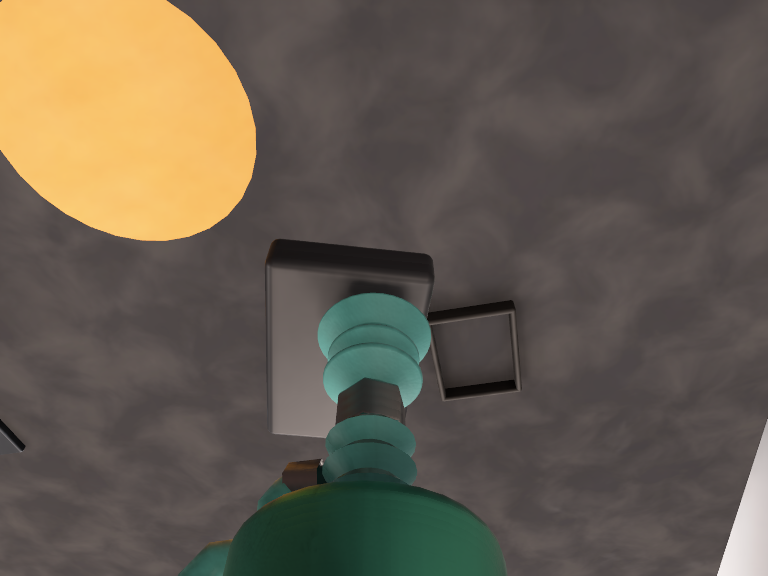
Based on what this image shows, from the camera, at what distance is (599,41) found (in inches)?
10.51

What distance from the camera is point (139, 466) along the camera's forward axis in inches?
18.75

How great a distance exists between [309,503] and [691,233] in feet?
1.094

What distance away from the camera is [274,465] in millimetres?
473

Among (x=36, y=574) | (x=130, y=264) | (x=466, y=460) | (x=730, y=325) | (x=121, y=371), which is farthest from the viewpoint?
(x=36, y=574)

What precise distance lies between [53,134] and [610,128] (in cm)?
30.1

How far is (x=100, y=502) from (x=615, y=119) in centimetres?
53.2

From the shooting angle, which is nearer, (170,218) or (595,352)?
(170,218)

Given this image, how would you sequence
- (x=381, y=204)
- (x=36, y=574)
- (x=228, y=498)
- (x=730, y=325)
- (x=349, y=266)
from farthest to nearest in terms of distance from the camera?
(x=36, y=574)
(x=228, y=498)
(x=730, y=325)
(x=381, y=204)
(x=349, y=266)

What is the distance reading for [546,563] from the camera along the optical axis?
569 millimetres

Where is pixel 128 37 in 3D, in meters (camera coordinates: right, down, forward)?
(-0.125, -0.123, 0.267)

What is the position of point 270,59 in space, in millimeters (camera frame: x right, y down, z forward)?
(-57, -115, 274)

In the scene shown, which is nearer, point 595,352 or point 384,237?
point 384,237

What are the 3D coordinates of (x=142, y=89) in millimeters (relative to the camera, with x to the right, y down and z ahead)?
(-125, -103, 282)

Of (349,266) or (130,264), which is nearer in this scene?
(349,266)

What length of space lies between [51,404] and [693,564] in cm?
63.0

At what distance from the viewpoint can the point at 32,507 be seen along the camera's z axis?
516mm

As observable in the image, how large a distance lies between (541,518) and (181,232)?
416 mm

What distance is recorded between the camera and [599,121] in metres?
0.291

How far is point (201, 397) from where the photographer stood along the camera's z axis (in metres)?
0.423

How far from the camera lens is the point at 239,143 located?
29.9cm

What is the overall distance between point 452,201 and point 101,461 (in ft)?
1.248

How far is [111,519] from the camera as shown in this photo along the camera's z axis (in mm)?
527
